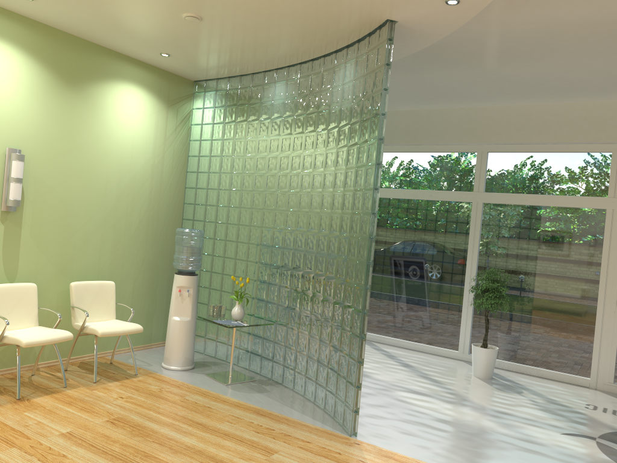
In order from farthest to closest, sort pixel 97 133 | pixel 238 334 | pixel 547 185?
1. pixel 547 185
2. pixel 238 334
3. pixel 97 133

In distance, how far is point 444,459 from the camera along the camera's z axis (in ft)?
13.2

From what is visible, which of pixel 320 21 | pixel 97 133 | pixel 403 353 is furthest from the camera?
pixel 403 353

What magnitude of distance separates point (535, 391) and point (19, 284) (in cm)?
559

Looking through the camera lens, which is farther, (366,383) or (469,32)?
(366,383)

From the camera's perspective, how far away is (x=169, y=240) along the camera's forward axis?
21.8 ft

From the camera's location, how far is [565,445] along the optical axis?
14.9 feet

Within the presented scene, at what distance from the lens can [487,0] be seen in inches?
148

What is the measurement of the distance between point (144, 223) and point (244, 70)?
6.99ft

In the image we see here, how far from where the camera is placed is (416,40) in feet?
15.3

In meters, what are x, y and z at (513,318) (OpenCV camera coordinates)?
(2.72, 1.15, 7.09)

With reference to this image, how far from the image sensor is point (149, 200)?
6.33 m

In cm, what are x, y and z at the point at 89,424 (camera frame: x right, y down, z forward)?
(-167, 147, 406)

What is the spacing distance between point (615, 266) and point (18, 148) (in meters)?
6.70

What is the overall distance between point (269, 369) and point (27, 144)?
3.27 metres

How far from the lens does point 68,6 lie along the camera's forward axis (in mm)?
4600

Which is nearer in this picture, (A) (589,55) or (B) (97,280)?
(A) (589,55)

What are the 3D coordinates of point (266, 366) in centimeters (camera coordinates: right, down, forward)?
(-45, 145, 572)

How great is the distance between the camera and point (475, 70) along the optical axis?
5.80m

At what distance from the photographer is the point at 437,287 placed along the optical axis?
7.67 meters

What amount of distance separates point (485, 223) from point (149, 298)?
4545mm

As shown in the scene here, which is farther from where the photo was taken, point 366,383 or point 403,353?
point 403,353

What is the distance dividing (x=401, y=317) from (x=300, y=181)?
133 inches
